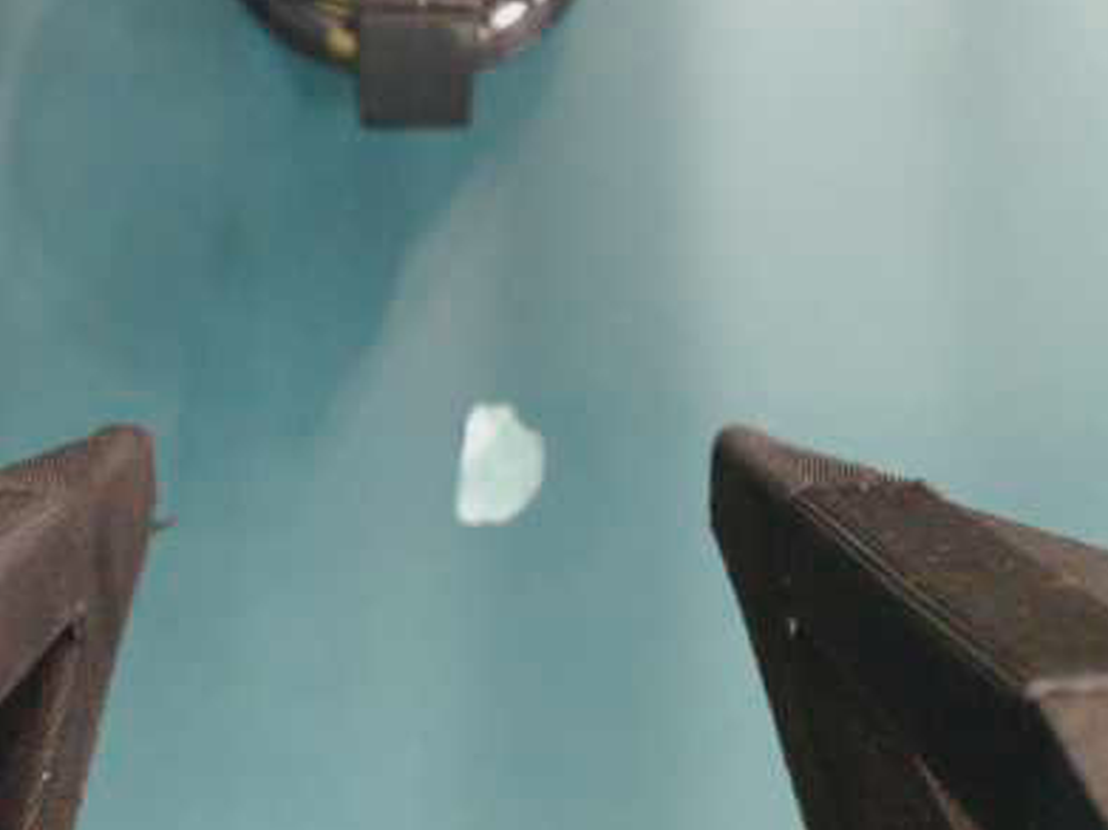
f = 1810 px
* **the small pale scrap at x=505, y=454 grasp width:** 13 mm
* **longest side of the small pale scrap at x=505, y=454:** 18 mm
